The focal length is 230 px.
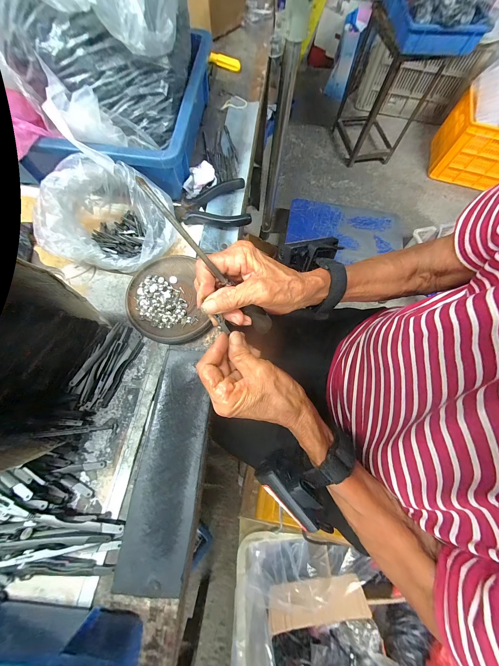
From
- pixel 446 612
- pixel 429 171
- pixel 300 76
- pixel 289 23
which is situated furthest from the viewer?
pixel 300 76

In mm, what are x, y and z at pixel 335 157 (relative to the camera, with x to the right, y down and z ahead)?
(491, -1004, 1324)

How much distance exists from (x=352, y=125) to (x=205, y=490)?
1.984 metres

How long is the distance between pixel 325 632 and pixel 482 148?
1.883 meters

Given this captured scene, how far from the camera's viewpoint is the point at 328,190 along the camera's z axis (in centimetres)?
123.4

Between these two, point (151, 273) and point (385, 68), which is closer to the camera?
point (151, 273)

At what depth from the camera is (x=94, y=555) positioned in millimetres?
210

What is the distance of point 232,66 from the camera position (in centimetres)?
45.5

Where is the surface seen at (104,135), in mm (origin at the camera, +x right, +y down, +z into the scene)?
(-173, -235, 275)

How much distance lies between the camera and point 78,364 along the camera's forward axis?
0.250m

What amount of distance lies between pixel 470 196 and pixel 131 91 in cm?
171.0

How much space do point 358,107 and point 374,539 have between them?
7.094ft

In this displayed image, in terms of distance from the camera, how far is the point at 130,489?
23.1 centimetres

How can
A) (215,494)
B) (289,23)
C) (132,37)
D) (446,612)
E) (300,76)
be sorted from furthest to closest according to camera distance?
1. (300,76)
2. (215,494)
3. (289,23)
4. (132,37)
5. (446,612)

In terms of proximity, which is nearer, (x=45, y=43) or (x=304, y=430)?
(x=304, y=430)

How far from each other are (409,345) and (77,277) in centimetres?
40.2

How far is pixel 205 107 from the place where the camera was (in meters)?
0.403

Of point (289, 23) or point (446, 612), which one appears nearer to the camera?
point (446, 612)

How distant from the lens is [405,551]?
0.191 metres

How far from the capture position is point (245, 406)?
0.638 feet

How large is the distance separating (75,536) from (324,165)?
1676 mm

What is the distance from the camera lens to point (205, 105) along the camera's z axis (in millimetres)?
400

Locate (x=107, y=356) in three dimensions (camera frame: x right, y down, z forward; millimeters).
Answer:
(-160, 26, 260)
